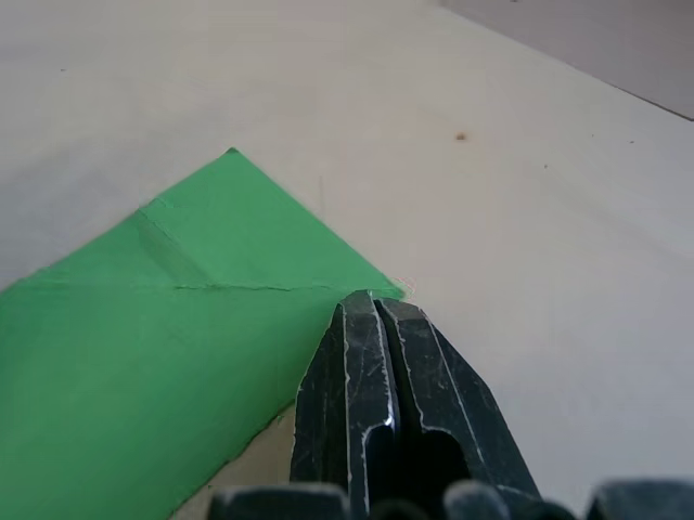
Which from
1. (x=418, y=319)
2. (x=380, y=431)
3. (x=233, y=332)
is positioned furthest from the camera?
(x=233, y=332)

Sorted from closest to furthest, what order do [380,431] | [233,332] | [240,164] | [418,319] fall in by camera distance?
[380,431], [418,319], [233,332], [240,164]

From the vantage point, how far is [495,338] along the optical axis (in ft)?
0.343

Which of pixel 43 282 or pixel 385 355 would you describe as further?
pixel 43 282

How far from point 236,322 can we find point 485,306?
6.3 cm

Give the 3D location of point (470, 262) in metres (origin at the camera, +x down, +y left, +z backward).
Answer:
(0.002, -0.034, -0.117)

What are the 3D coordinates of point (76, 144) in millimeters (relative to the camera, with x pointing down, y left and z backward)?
(-38, 91, -141)

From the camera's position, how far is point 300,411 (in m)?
0.065

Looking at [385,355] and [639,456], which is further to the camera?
[639,456]

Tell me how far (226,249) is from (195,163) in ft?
0.131

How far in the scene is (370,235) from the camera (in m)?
0.122

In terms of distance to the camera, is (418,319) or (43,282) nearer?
(418,319)

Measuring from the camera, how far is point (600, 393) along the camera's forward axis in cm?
9.7

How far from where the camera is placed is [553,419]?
0.094 metres

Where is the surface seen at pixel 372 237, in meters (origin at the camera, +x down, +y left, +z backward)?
(-0.005, -0.007, -0.122)

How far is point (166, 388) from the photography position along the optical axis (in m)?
0.093

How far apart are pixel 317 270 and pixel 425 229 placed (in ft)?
0.115

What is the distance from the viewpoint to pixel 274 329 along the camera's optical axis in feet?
0.332

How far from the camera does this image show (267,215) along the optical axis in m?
0.123

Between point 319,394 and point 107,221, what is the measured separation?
9.2 centimetres

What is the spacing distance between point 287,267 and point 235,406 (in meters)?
0.037

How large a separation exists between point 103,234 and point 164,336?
0.131 feet

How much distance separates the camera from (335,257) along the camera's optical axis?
114mm
